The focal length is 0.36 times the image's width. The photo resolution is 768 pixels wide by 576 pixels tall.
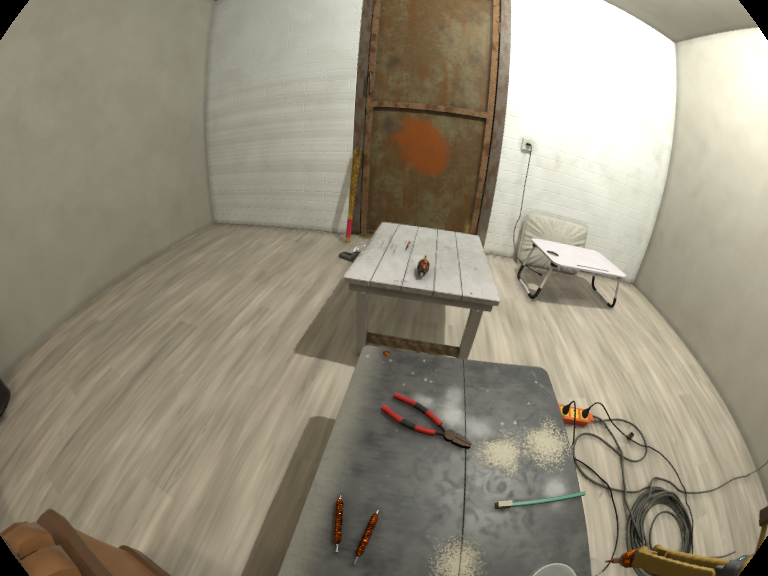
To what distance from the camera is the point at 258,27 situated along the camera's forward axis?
1328 millimetres

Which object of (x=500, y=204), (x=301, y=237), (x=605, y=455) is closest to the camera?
(x=605, y=455)

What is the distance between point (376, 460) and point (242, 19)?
9.571ft

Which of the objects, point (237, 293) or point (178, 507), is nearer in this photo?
point (178, 507)

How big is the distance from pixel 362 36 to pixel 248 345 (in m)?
2.034

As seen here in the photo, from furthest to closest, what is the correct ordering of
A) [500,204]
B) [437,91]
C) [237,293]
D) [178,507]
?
[500,204] → [437,91] → [237,293] → [178,507]

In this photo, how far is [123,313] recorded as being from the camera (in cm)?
103.7

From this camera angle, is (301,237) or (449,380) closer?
(449,380)

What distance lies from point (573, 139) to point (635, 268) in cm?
127.2

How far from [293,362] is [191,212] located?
1.966m

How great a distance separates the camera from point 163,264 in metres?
1.543

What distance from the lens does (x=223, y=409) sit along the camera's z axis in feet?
2.380

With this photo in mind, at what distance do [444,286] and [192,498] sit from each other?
960mm

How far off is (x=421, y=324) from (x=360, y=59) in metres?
1.780

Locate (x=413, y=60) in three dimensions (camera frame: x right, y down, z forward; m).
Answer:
(0.199, -1.538, 1.410)

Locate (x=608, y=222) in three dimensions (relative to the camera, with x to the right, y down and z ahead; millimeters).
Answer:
(1753, -511, 1607)

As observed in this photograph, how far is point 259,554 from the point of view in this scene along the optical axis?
37.5 cm

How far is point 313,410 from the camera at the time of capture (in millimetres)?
781

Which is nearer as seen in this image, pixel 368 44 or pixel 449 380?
pixel 449 380

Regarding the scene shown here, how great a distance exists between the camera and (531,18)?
101.9 centimetres

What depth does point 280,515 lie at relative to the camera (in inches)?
18.86

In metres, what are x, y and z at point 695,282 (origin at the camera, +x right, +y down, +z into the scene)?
(2.136, -0.038, 1.005)

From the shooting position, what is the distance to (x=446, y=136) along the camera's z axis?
1.650m
